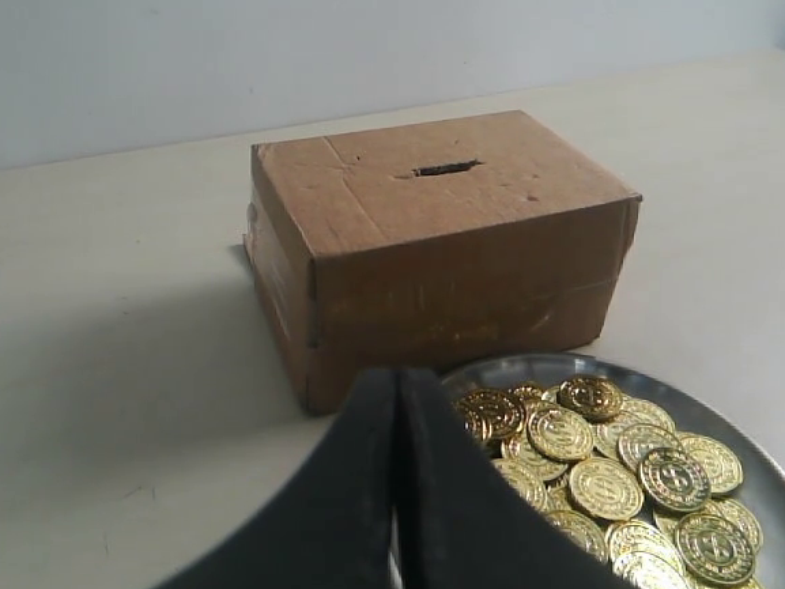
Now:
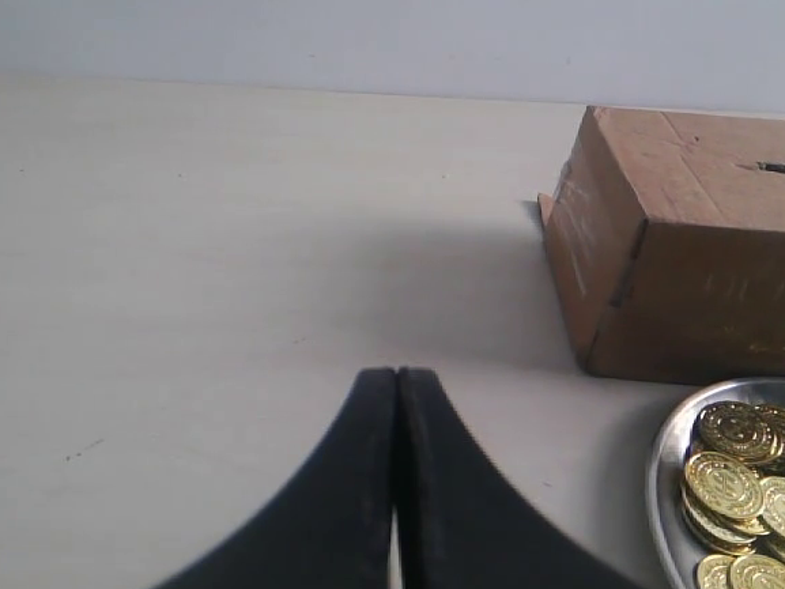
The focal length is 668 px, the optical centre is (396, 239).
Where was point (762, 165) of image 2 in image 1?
[417, 171]
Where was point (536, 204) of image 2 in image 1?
[242, 247]
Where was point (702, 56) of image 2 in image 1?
[375, 62]
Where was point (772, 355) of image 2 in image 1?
[468, 343]
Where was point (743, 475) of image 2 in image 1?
hidden
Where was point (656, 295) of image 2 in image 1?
[347, 325]
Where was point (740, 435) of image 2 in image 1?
hidden
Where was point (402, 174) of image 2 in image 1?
[89, 251]
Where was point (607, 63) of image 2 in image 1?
[290, 84]
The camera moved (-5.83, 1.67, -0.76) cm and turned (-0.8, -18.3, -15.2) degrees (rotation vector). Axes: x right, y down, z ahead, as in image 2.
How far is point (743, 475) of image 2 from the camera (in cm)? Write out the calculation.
Match in image 1: hidden, so can't triangulate
Depth by eye ≈ 31.3 cm
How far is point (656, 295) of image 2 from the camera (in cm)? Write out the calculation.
Match in image 1: (347, 325)
Lens distortion: small
Without the rotation = (347, 325) rotated by (0.8, 18.3, 15.2) degrees = (541, 330)
Shift in x = 541 − 656 = -115 px
Pixels from centre = 541 − 396 = 145 px
Depth = (focal length × move right − pixels from centre × move ahead) / shift = (668 × (-5.83) − 145 × (-0.76)) / (-115) = (-3894.44 − (-110.2)) / (-115) = -3784.24 / (-115) = 32.9 cm
